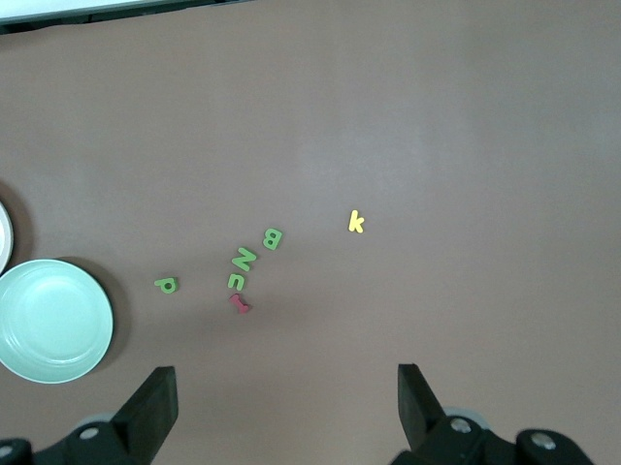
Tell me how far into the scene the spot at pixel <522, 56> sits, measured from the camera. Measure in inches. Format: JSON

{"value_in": 23.0}

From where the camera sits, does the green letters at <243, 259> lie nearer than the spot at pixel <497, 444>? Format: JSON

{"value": false}

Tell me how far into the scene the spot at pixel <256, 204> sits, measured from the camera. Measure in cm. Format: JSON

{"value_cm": 59.7}

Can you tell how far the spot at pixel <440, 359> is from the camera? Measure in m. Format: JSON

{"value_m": 0.620}

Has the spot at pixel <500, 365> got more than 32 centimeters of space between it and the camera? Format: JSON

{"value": true}

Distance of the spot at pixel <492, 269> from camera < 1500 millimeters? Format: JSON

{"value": true}

